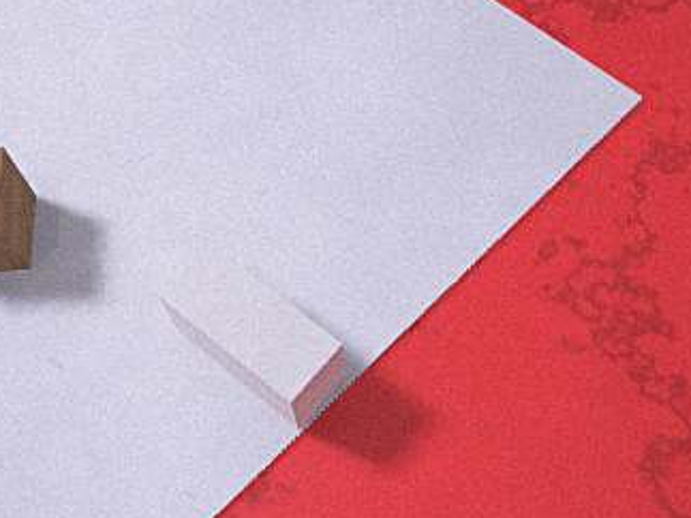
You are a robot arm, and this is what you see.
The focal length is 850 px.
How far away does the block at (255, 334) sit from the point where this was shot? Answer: 10.8 in.
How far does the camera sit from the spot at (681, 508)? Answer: 10.9 in.
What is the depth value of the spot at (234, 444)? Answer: 11.3 in.
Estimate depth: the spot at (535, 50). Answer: 14.2 in.
